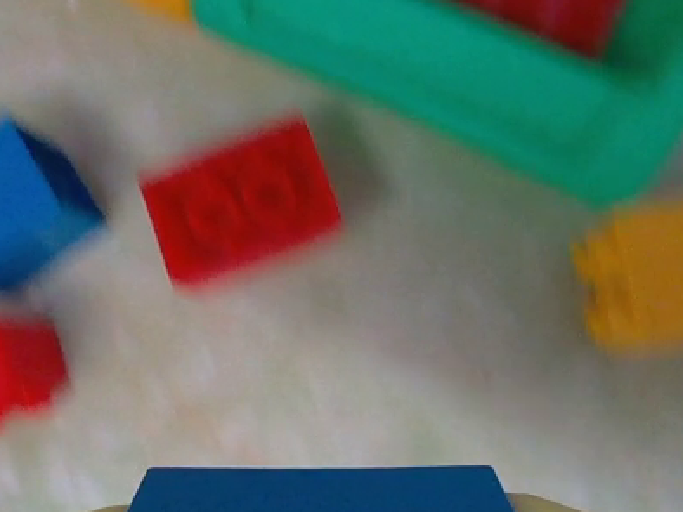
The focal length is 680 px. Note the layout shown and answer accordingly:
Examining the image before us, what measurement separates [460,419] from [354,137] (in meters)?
0.085

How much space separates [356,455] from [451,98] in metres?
0.097

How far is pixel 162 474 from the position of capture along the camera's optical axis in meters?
0.087

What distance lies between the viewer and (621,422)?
17.9cm

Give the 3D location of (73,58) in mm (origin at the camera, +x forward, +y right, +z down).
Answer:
(215, -87, -64)

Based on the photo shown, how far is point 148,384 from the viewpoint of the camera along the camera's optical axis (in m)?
0.194

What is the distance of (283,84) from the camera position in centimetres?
20.5

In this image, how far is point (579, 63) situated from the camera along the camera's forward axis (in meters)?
0.150

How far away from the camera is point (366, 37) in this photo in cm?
16.3

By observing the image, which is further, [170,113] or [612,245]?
[170,113]

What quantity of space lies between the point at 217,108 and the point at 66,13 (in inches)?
2.51

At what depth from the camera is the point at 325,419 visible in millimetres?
188

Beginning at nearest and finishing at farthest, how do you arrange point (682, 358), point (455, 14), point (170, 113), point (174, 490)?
point (174, 490) < point (455, 14) < point (682, 358) < point (170, 113)

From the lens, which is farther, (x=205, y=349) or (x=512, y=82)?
(x=205, y=349)

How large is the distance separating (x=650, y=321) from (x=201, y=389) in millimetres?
118

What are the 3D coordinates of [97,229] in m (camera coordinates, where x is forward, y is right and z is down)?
(0.202, -0.074, -0.008)

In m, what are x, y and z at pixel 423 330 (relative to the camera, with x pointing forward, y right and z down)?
(0.189, 0.023, 0.021)

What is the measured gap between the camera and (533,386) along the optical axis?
18.3 centimetres

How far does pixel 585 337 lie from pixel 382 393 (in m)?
0.056

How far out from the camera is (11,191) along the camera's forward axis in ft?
0.575

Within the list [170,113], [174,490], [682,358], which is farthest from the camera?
[170,113]

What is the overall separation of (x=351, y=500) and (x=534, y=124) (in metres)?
0.106

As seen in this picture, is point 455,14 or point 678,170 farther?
point 678,170
